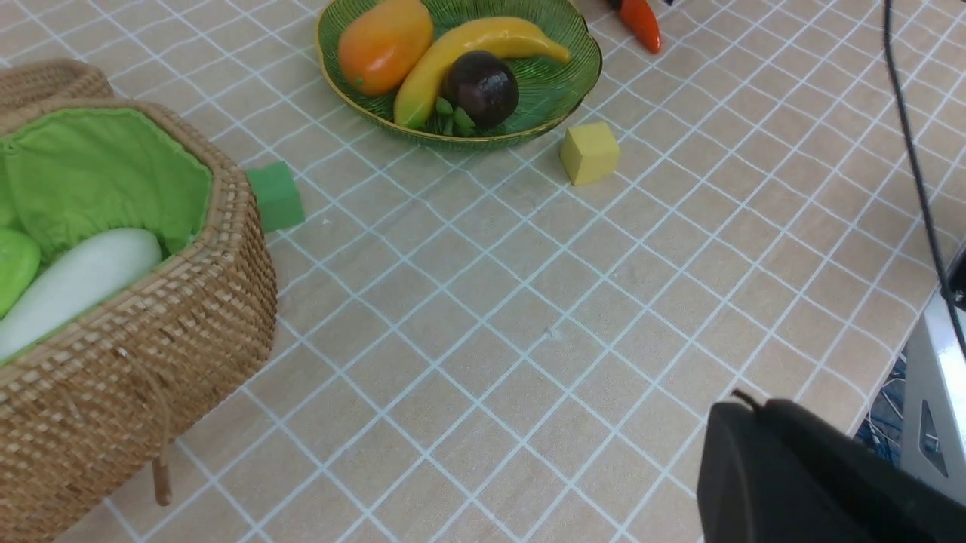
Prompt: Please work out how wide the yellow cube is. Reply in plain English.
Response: I'd put it at 4.8 centimeters.

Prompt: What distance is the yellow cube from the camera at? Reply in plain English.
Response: It's about 56.2 centimeters away.

